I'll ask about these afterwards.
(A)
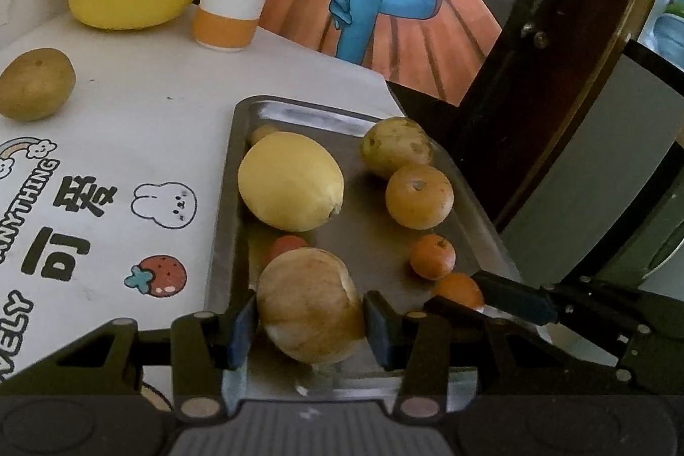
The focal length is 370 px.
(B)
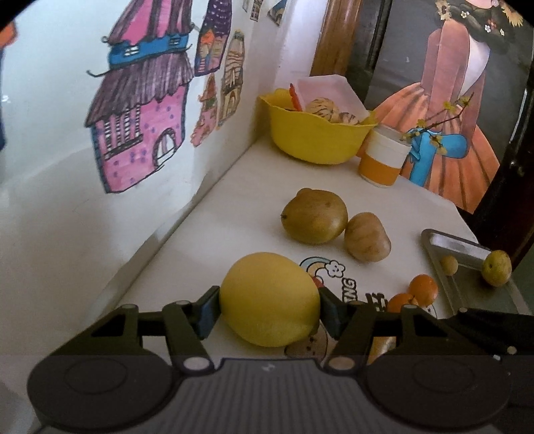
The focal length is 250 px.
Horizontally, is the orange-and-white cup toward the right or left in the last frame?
Right.
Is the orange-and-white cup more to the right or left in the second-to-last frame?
Left.
